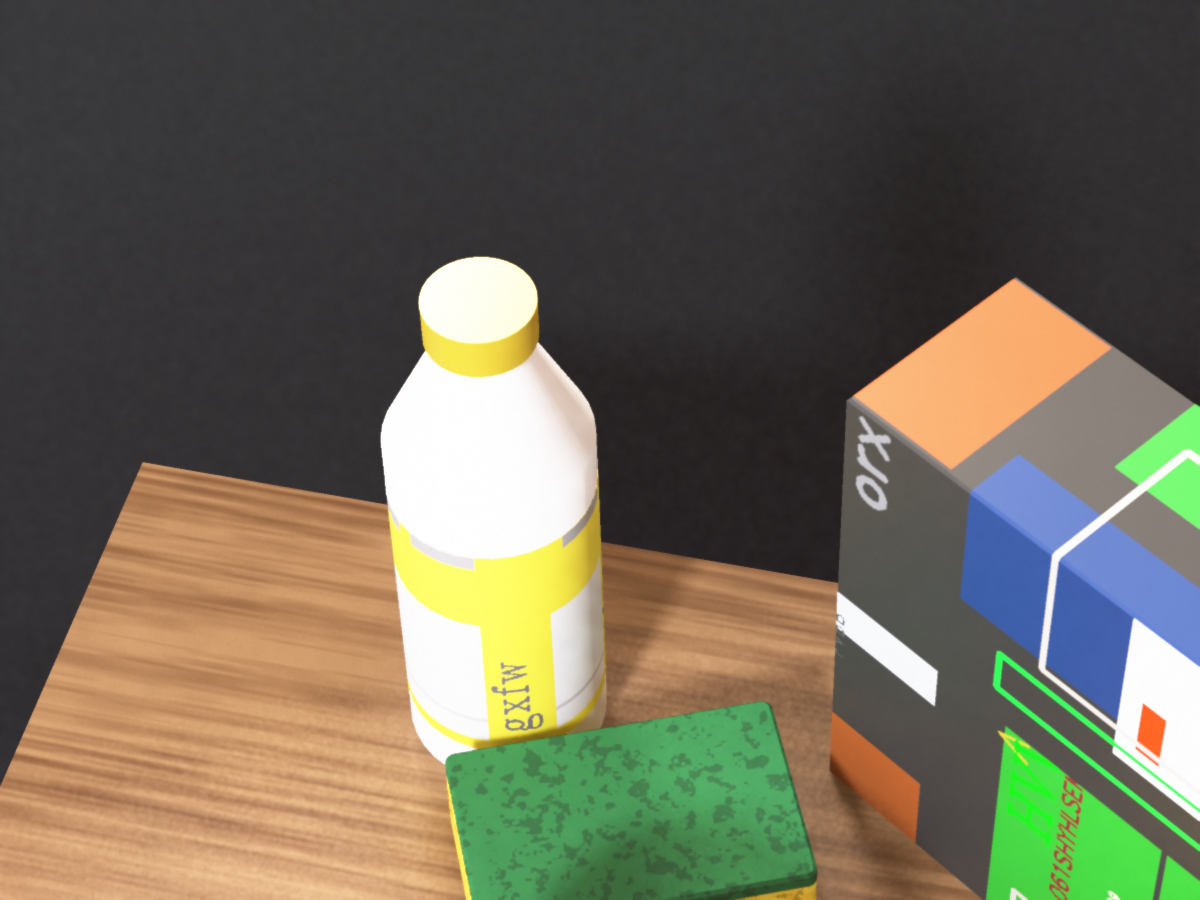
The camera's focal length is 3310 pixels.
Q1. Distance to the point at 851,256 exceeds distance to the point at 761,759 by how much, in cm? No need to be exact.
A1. 39 centimetres

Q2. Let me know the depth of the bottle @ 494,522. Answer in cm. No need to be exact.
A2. 86 centimetres

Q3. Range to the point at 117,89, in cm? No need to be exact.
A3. 115 centimetres

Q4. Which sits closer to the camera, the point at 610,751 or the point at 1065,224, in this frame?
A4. The point at 610,751

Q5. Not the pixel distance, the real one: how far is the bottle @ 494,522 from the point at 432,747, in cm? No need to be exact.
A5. 12 centimetres

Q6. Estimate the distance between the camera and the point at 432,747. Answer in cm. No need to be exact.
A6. 95 centimetres

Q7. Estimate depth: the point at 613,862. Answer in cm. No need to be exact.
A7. 89 centimetres

